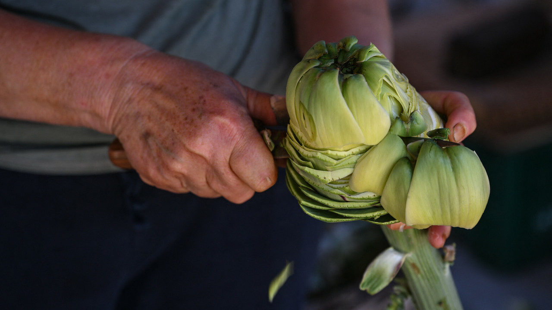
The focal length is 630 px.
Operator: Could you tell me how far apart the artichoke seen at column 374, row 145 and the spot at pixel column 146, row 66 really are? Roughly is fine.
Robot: 0.16 metres.
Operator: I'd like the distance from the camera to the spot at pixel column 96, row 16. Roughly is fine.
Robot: 0.45 metres.
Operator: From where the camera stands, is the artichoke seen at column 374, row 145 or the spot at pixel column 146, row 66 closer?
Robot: The artichoke seen at column 374, row 145.
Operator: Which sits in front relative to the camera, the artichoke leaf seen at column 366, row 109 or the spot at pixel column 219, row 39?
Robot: The artichoke leaf seen at column 366, row 109.
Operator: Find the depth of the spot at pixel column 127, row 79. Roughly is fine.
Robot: 0.40 metres.
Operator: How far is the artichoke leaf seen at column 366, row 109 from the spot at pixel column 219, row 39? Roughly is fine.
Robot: 0.19 metres.
